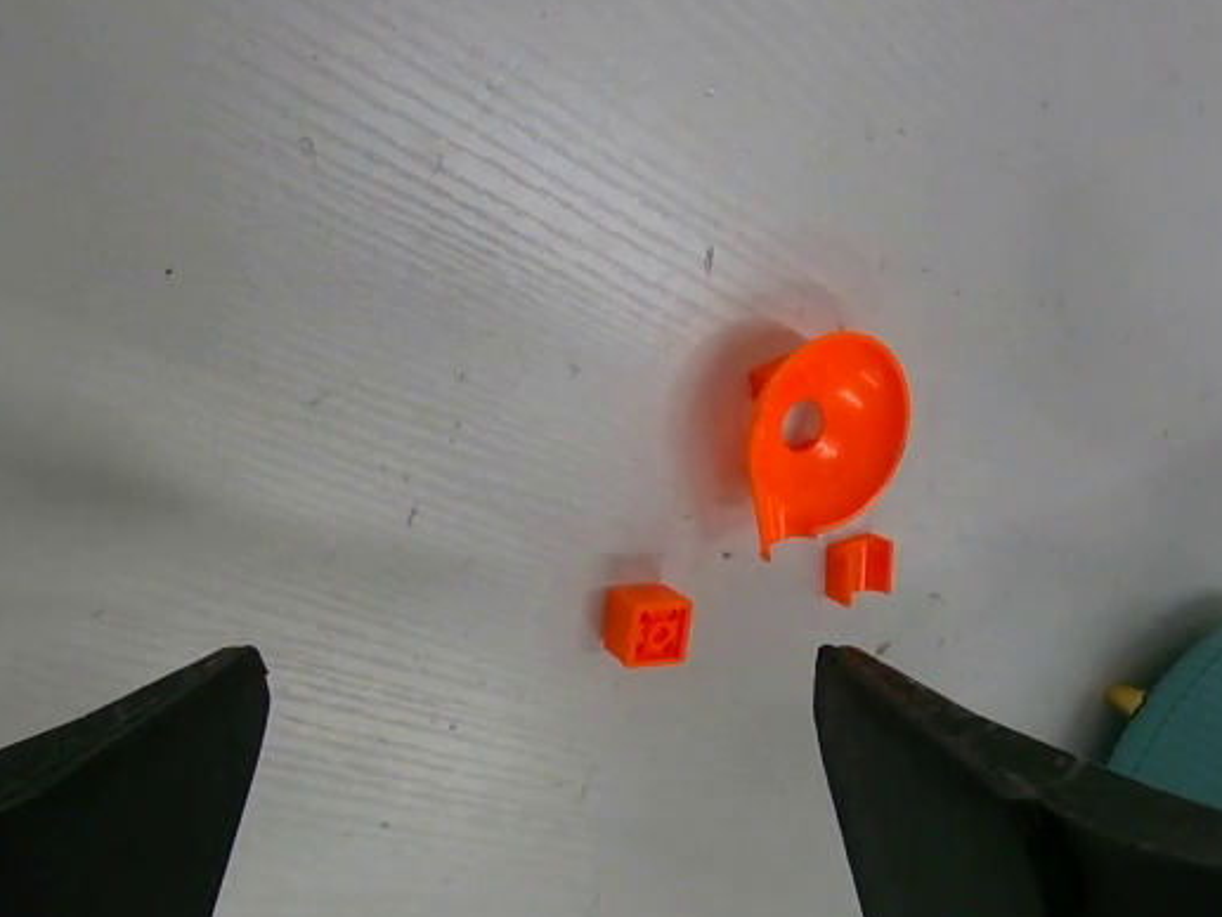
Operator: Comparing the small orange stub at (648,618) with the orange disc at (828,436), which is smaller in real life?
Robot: The small orange stub.
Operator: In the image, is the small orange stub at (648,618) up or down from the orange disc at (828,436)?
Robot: Down.
